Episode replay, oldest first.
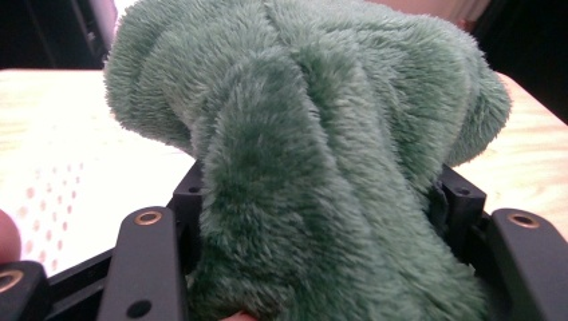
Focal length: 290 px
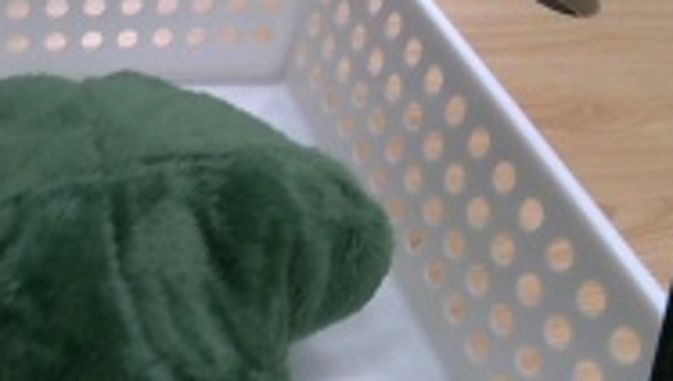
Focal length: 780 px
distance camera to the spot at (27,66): 0.301 metres.
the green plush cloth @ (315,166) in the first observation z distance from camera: 0.065 metres.
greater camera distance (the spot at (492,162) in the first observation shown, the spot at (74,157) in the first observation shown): The spot at (492,162) in the first observation shown.
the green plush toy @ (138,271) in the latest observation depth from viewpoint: 0.180 metres.
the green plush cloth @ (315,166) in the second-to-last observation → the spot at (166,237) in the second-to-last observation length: 0.037 metres.
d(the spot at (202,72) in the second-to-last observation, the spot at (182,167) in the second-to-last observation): 0.234 metres.
